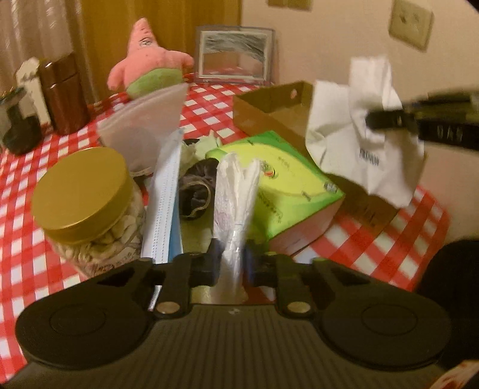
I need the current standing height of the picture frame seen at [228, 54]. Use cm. Its top is 16.1 cm up.
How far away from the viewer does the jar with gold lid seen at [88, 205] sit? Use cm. I'd say 12.9 cm.
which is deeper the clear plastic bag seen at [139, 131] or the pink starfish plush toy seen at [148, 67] The pink starfish plush toy lies farther out.
